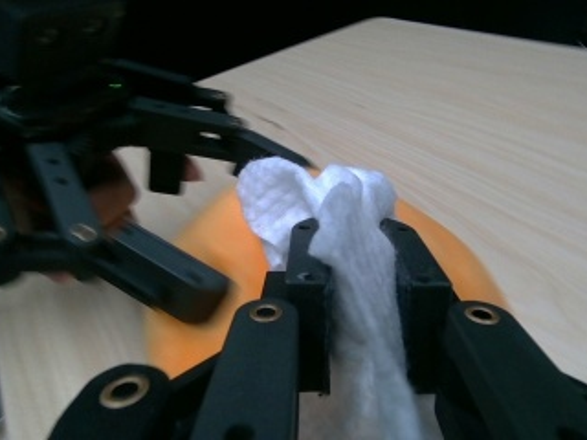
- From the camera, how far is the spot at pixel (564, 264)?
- Its depth is about 21.4 cm.
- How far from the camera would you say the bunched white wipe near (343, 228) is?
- 8.1 cm or so.
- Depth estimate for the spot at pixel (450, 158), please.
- It's about 30.8 cm away.
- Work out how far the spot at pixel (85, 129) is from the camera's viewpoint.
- Around 16.9 cm.
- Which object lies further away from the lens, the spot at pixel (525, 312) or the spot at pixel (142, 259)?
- The spot at pixel (525, 312) is deeper.
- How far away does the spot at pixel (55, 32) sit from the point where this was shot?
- That's 15.8 cm.
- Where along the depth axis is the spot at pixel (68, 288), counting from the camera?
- Approximately 26.0 cm.
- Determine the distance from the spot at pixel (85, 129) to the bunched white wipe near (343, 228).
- I get 13.7 cm.
